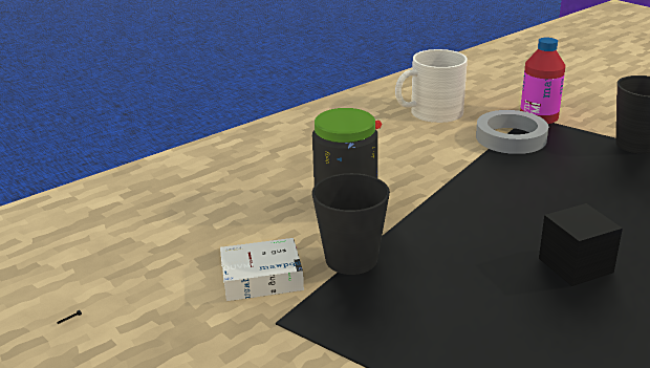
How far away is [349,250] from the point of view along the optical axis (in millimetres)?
837

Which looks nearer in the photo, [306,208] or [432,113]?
[306,208]

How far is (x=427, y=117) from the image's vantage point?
1225mm

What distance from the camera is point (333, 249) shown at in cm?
84.4

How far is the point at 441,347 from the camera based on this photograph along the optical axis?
0.747 meters

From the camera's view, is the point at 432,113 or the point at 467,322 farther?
the point at 432,113

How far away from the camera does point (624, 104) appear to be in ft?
3.541

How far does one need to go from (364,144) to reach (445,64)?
400mm

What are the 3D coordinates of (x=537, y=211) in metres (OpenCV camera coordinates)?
(0.275, 0.035, 0.968)

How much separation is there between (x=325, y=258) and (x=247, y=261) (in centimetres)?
9.2

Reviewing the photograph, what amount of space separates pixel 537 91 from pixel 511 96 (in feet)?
0.428

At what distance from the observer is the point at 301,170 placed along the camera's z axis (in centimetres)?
108.9

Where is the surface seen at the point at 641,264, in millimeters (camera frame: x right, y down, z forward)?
(365, 93, 858)

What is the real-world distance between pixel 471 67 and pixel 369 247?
27.80 inches

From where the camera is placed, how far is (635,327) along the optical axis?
76.3 cm

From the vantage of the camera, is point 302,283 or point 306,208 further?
point 306,208

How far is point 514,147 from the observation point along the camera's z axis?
1.108 metres
